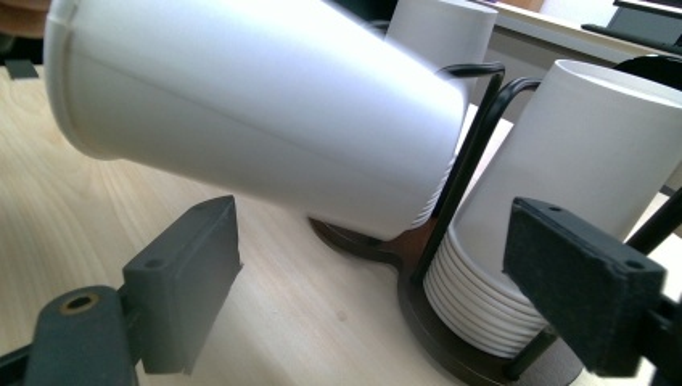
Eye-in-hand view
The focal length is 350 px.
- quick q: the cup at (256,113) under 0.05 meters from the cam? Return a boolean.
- False
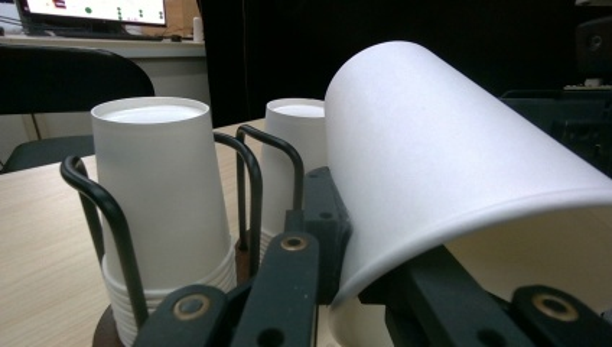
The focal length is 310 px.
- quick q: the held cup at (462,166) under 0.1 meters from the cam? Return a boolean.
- True
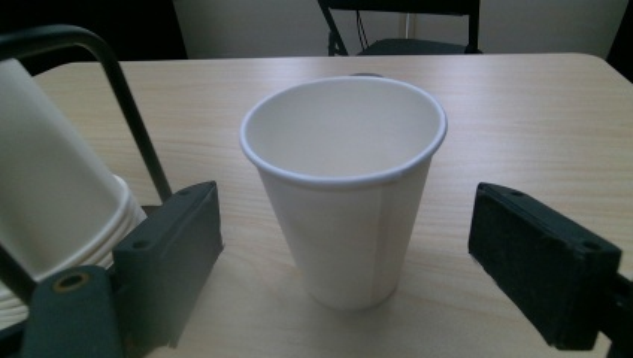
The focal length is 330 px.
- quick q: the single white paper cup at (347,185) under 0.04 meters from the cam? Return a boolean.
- False
